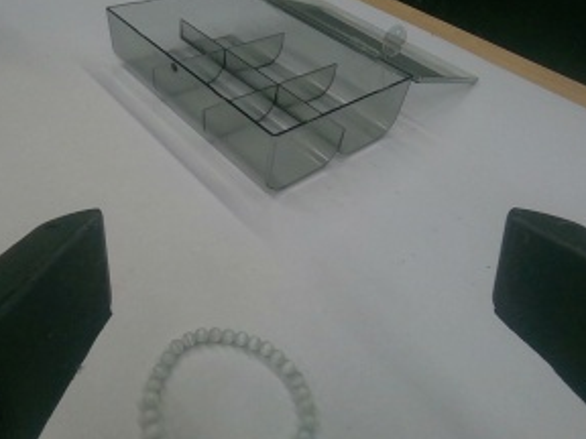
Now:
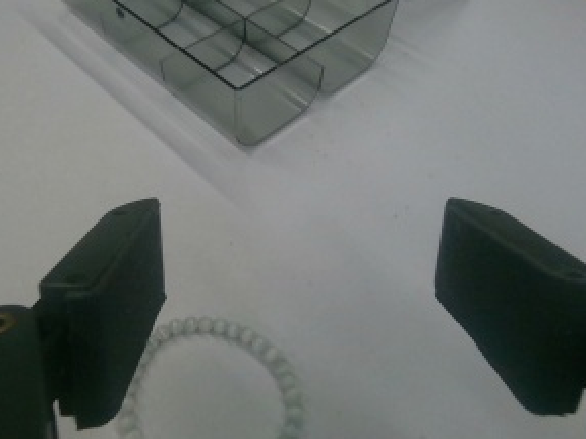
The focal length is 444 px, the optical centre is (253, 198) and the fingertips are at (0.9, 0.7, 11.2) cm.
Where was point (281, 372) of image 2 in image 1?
[295, 385]
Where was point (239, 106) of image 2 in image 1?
[272, 151]
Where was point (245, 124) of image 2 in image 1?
[274, 169]
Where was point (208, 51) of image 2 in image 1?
[248, 106]
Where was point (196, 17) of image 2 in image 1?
[232, 81]
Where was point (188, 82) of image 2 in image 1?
[226, 131]
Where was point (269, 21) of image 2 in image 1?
[296, 90]
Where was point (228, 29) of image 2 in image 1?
[261, 92]
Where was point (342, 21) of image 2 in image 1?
[361, 94]
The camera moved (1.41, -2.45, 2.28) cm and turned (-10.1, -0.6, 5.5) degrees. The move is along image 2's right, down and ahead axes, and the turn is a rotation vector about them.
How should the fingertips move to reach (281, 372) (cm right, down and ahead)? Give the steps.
Match in image 1: (295, 385)
Lens distortion: small
Corrected for the turn = (295, 385) rotated by (10.1, 0.6, -5.5) degrees = (310, 294)
Shift in y = 294 - 372 = -78 px
Pixels from centre = 294 - 198 = 96 px
Depth = (focal length × move down - pixels from centre × move ahead) / shift = (444 × (-2.45) - 96 × 2.28) / (-78) = (-1087.8 - 218.88) / (-78) = -1306.68 / (-78) = 16.8 cm
Right of the camera = (x - centre x) × depth / focal length = (281 - 253) × 16.8 / 444 = 1.1 cm
Down from the camera = (y - centre y) × depth / focal length = (372 - 198) × 16.8 / 444 = 6.6 cm
From the fingertips = (right, down, depth) - fingertips = (1.1, 6.6, 16.8) - (0.9, 0.7, 11.2) = (0.2, 5.9, 5.6) cm
Would closing now pinch that exact spot? no
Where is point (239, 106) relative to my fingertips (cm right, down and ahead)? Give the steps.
Match in image 1: (272, 151)
Lens distortion: small
Corrected for the turn = (272, 151) rotated by (10.1, 0.6, -5.5) degrees = (269, 68)
Shift in y = 68 - 106 = -38 px
Pixels from centre = 68 - 198 = -130 px
Depth = (focal length × move down - pixels from centre × move ahead) / shift = (444 × (-2.45) - (-130) × 2.28) / (-38) = (-1087.8 - (-296.4)) / (-38) = -791.4 / (-38) = 20.8 cm
Right of the camera = (x - centre x) × depth / focal length = (239 - 253) × 20.8 / 444 = -0.7 cm
Down from the camera = (y - centre y) × depth / focal length = (106 - 198) × 20.8 / 444 = -4.3 cm
From the fingertips = (right, down, depth) - fingertips = (-0.7, -4.3, 20.8) - (0.9, 0.7, 11.2) = (-1.6, -5.0, 9.6) cm
Would closing now pinch that exact spot? no
